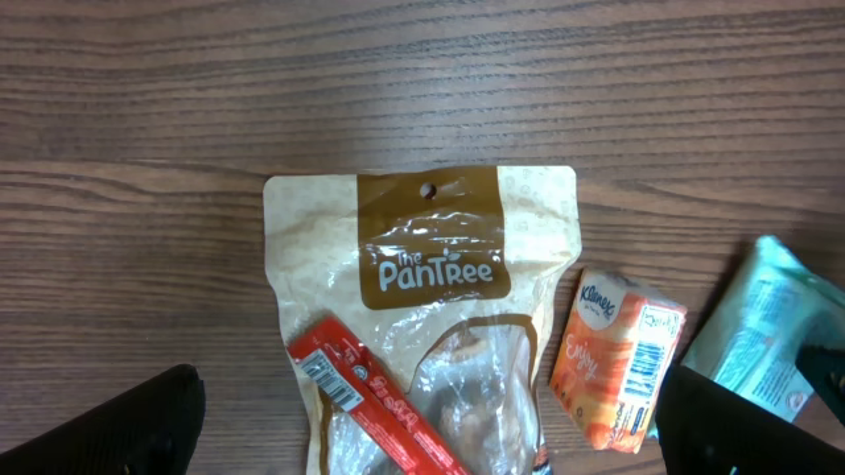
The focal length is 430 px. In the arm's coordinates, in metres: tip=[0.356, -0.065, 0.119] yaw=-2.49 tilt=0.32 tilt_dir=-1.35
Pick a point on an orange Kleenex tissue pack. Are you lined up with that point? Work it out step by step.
Orange Kleenex tissue pack: at (626, 321)
Going straight down, the gripper lands at: (392, 274)
Error right in the picture: about 0.104 m
Error up in the picture: about -0.017 m
Picture right, in the arm's axes = (cos(yaw), sin(yaw)) = (cos(-2.49), sin(-2.49)) = (-0.795, -0.606)
Picture up, in the arm's axes = (-sin(yaw), cos(yaw)) = (0.606, -0.795)
Move = error right * picture right + error up * picture up = 0.104 * (-0.795, -0.606) + (-0.017) * (0.606, -0.795) = (-0.093, -0.050) m
Goal = tip + move = (0.356, -0.065) + (-0.093, -0.050) = (0.263, -0.115) m
Length of the move = sqrt((-0.093)^2 + (-0.050)^2) = 0.106 m
Lined up (within 0.02 m)? 0.106 >= 0.02, so no
